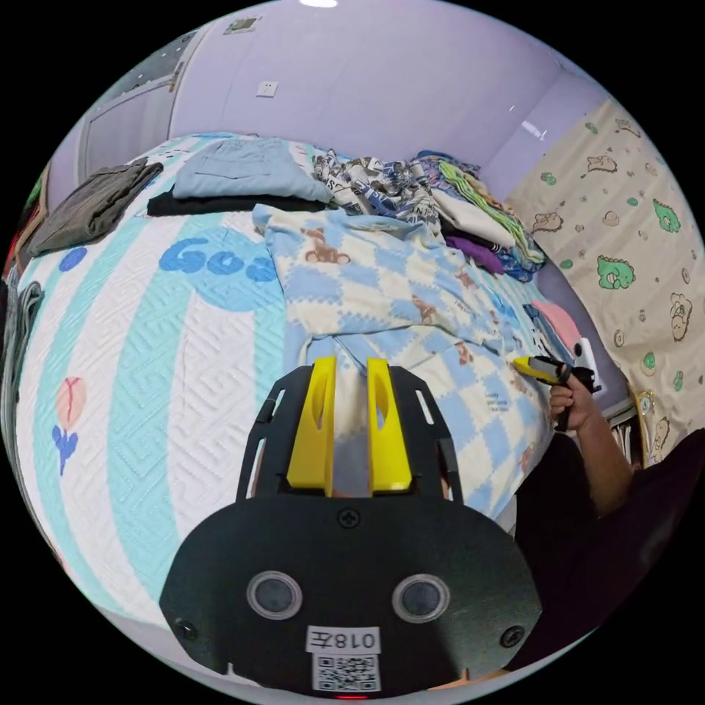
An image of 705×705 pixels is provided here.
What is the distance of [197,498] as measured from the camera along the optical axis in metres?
0.119

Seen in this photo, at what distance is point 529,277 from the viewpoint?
3.236ft

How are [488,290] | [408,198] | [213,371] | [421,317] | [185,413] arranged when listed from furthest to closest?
1. [488,290]
2. [408,198]
3. [421,317]
4. [213,371]
5. [185,413]

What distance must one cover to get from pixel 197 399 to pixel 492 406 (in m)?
0.426

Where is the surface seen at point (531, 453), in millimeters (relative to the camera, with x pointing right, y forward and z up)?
(384, 323, -209)

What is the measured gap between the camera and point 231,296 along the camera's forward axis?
23.9 centimetres

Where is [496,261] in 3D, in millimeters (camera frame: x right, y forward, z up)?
(607, 708, 411)

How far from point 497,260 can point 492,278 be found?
0.311ft

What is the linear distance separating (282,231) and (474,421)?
0.442m

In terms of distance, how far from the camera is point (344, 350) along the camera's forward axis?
256mm

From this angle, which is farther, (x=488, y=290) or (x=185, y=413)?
(x=488, y=290)

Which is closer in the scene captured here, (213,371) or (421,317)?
(213,371)

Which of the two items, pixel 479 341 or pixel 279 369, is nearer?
pixel 279 369

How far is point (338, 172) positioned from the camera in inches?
16.47

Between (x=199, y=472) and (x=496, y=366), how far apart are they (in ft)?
1.687

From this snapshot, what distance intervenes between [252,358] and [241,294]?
101mm

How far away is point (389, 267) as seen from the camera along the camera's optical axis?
0.389m

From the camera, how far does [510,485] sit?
10.84 inches

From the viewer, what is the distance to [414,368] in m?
0.282

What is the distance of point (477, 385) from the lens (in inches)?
12.76

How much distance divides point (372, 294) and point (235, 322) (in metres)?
0.208

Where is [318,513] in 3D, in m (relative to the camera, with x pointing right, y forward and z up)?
(-0.010, 0.047, -0.043)

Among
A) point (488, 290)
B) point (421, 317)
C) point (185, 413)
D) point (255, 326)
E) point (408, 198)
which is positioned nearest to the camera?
point (185, 413)
